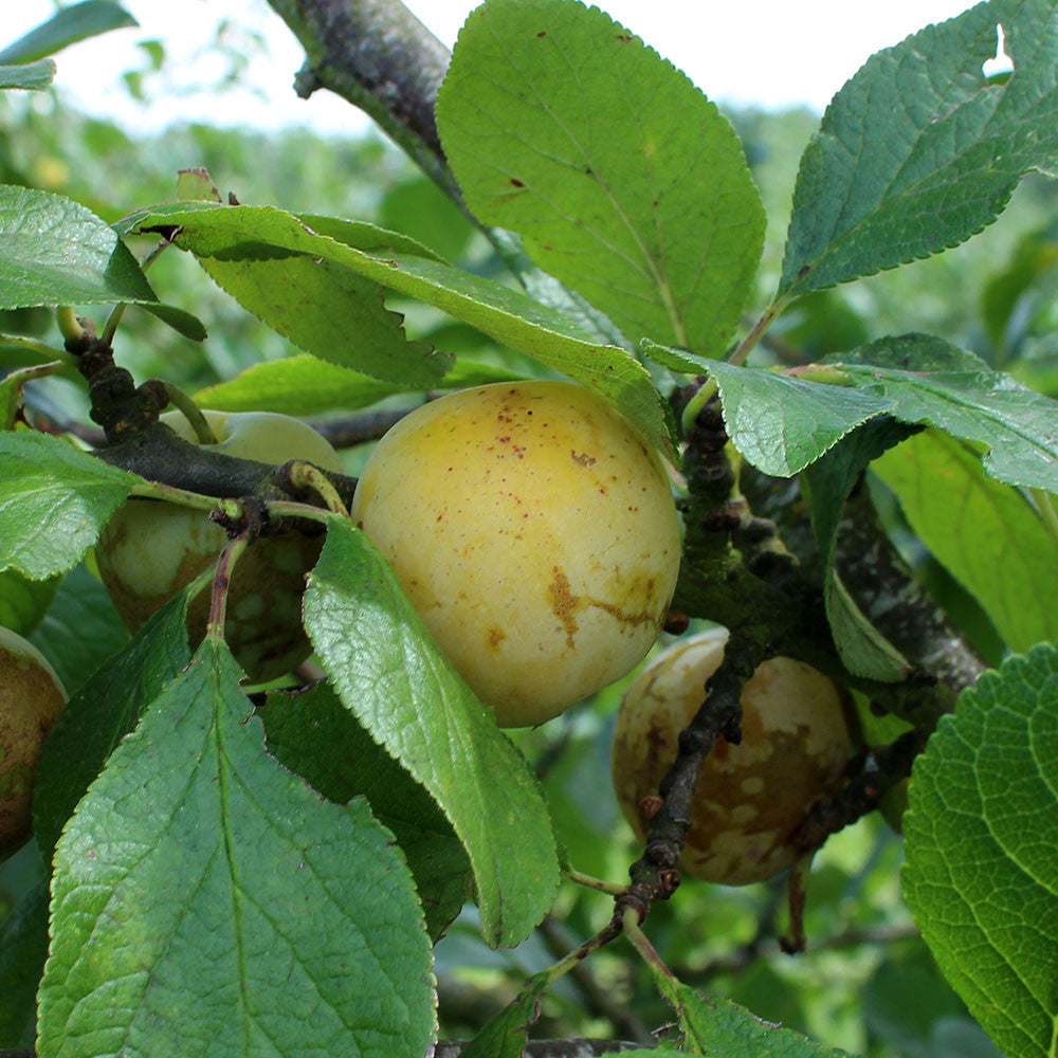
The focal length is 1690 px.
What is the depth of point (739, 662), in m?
0.24
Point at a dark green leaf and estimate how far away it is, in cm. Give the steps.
Position in the image: (426, 288)
Endpoints: (143, 212), (668, 406)
Size in the image = √((668 − 143)² + (406 − 212)²) = 560 px
Actual size ≈ 6.5 cm
Distance = focal length × actual size ÷ size in the image = 1690 × 6.5 ÷ 560 = 19.6 cm
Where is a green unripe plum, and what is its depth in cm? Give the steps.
Position in the image: (527, 541)
Endpoints: (444, 398), (606, 683)
Size in the image = √((606 − 444)² + (683 − 398)²) = 328 px
Actual size ≈ 3.9 cm
Distance = focal length × actual size ÷ size in the image = 1690 × 3.9 ÷ 328 = 20.1 cm
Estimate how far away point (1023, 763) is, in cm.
17.7
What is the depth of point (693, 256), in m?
0.25
